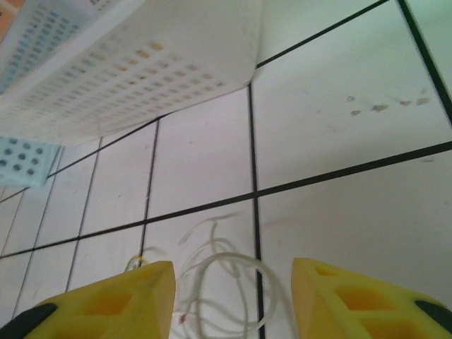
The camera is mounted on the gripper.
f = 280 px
In image coordinates, the white basket seen at (x=152, y=58) lies on the following side of the gripper: left.
the depth move for the white basket seen at (x=152, y=58) to reach the light blue basket seen at (x=25, y=160), relative to the camera, is farther
Which way the white basket seen at (x=152, y=58) moves to reach the light blue basket seen at (x=25, y=160), left or right in the image: left.
the on-screen vertical direction for getting the light blue basket seen at (x=25, y=160) to the white basket seen at (x=152, y=58) is up
